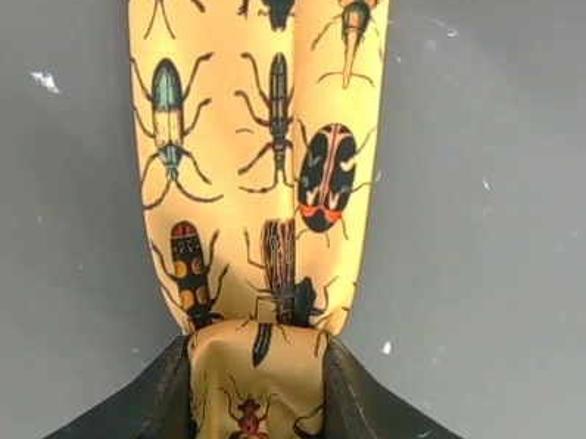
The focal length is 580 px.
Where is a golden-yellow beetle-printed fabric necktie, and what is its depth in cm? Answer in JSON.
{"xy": [258, 18], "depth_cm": 11.8}
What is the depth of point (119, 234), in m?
0.142
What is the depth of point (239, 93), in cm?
12.2
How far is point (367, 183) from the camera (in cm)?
13.2
